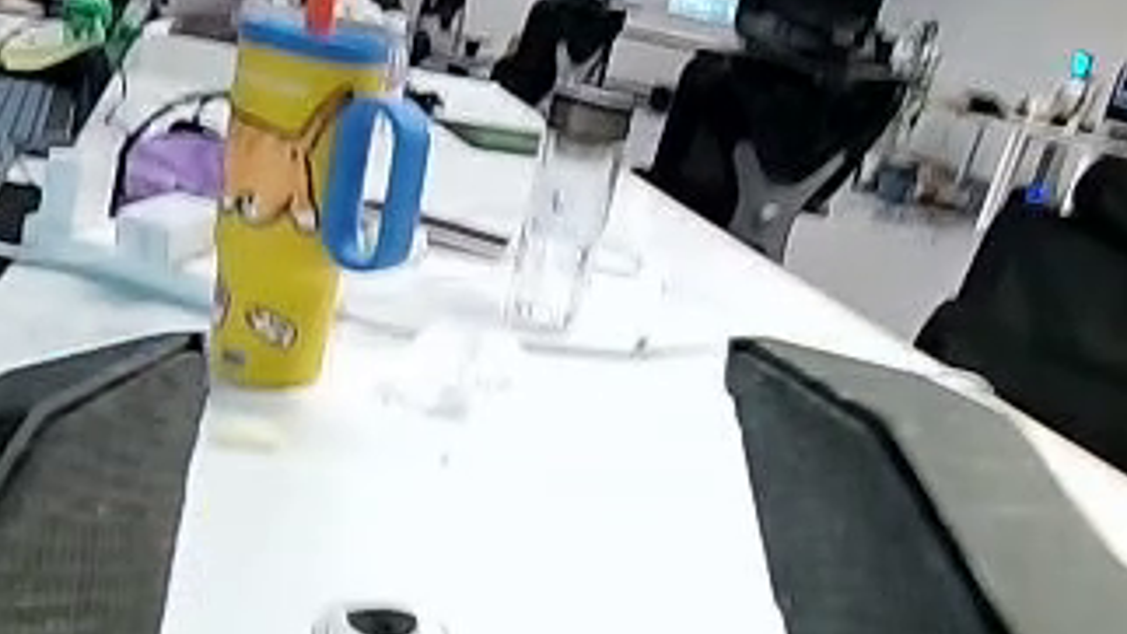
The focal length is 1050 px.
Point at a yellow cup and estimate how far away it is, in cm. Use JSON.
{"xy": [313, 110], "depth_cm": 56.3}
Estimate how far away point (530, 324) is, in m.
0.816
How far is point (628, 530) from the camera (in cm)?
54.0
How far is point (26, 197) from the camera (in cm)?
85.9
